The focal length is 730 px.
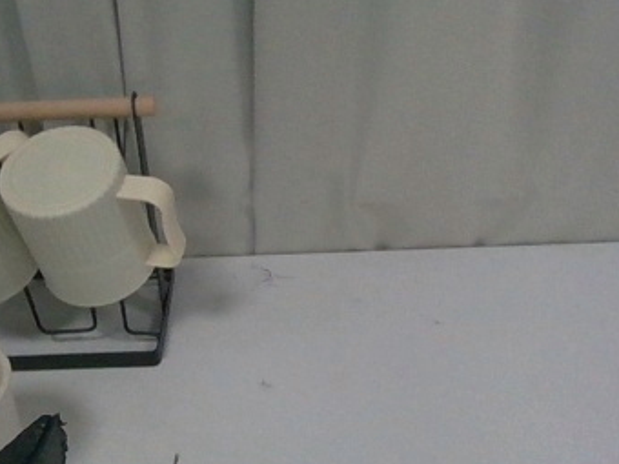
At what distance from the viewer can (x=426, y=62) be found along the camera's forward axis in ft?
1.790

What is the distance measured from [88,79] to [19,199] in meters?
0.139

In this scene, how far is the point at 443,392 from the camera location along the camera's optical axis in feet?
1.624

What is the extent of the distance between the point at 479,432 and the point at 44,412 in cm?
28.6

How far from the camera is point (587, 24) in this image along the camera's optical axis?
1.764 feet

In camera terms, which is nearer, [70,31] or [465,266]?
[70,31]

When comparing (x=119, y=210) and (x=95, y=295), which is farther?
(x=95, y=295)

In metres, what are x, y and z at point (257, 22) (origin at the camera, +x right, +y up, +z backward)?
(-0.037, 0.147, -0.513)

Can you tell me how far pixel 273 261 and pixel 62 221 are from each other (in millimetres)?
255

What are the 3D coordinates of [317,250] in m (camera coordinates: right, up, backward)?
(0.007, -0.017, -0.648)

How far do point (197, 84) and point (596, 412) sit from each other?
35.9cm

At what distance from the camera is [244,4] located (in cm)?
51.0

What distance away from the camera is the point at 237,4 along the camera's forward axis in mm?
509

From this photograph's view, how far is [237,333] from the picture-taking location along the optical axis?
0.551m

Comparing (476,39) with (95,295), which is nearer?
(95,295)

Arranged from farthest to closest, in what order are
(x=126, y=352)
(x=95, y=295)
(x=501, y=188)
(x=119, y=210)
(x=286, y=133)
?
(x=501, y=188), (x=286, y=133), (x=126, y=352), (x=95, y=295), (x=119, y=210)

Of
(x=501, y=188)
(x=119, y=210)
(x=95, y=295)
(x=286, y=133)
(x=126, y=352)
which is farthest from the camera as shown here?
(x=501, y=188)

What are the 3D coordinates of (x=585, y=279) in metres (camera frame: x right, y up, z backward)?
(0.230, -0.040, -0.617)

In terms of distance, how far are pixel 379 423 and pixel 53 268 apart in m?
0.231

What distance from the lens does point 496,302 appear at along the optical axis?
0.587 m

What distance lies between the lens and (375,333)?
552mm

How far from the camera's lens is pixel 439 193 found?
0.619 metres

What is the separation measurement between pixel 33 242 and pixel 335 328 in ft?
0.768
